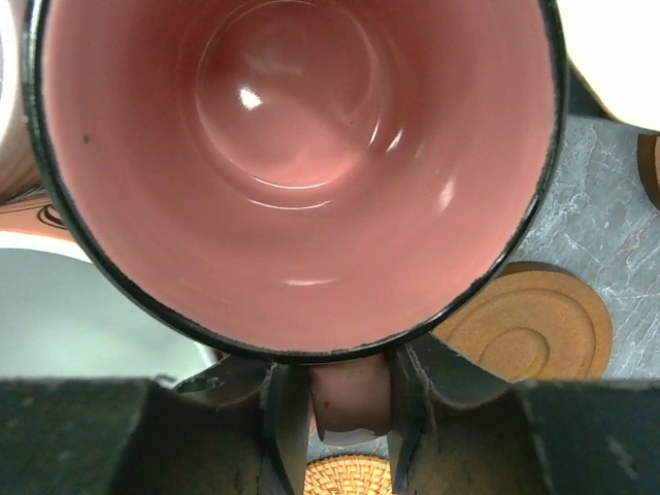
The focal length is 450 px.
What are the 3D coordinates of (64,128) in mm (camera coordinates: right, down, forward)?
(-42, -19, 73)

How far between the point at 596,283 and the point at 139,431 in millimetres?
257

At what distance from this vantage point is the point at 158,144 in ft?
0.344

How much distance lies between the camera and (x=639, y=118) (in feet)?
0.271

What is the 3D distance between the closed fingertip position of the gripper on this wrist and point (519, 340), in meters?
0.132

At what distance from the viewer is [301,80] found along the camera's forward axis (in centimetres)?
14.1

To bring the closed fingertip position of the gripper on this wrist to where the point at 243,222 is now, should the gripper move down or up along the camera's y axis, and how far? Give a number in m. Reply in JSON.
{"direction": "up", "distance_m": 0.024}

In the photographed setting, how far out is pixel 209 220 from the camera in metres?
0.113

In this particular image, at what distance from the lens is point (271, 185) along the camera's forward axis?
0.141 m

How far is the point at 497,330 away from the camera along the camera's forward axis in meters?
0.228

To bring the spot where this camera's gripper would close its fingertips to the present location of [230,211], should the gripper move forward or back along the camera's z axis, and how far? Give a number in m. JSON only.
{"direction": "back", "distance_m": 0.027}

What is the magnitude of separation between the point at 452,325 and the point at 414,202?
12.4 cm

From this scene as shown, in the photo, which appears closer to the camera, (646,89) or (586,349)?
(646,89)

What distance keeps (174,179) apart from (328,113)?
0.057m

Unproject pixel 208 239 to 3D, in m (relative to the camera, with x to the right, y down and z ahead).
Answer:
(-0.029, -0.002, 0.107)

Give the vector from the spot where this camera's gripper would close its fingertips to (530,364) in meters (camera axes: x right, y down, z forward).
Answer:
(0.105, 0.047, 0.091)

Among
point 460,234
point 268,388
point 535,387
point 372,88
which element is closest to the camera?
point 535,387

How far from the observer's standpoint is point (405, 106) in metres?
0.127

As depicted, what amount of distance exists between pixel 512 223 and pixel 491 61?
1.35 inches

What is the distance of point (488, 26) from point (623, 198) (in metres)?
0.176

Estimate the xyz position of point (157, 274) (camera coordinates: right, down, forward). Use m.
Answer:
(-0.033, 0.005, 0.086)

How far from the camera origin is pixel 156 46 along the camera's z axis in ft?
0.330

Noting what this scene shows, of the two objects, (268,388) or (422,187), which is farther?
(422,187)

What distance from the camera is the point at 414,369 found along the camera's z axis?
81mm

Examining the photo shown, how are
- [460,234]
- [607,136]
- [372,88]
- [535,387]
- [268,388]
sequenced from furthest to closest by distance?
[607,136], [372,88], [460,234], [268,388], [535,387]

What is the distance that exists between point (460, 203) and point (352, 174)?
4.8 cm

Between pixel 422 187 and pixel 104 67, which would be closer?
pixel 104 67
